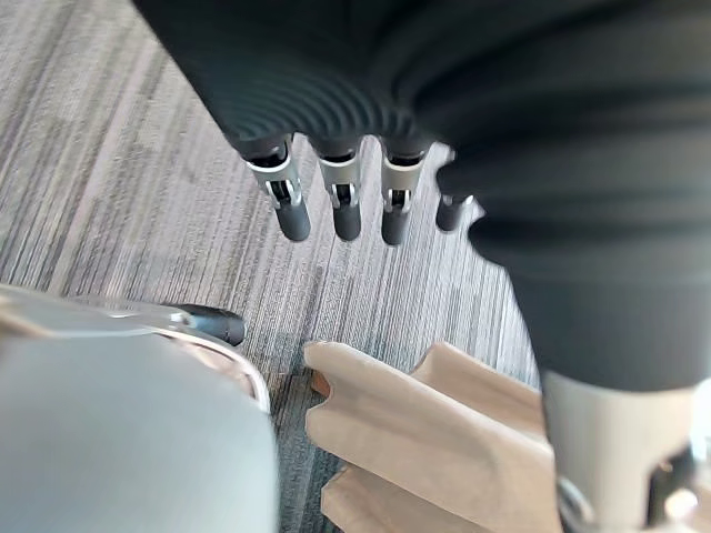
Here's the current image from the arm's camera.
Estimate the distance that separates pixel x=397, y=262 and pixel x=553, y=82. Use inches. About 25.7 inches.
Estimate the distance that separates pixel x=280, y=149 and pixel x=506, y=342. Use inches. About 33.0 inches.
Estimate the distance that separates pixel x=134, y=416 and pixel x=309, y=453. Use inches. About 19.9 inches.
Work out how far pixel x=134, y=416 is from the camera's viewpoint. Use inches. About 6.6 inches.
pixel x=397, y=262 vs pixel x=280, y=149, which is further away Pixel x=397, y=262.
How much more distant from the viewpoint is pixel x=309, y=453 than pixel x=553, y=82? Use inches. About 22.0 inches.
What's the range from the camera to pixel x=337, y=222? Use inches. About 7.3 inches.
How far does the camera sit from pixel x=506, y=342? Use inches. About 32.9 inches.
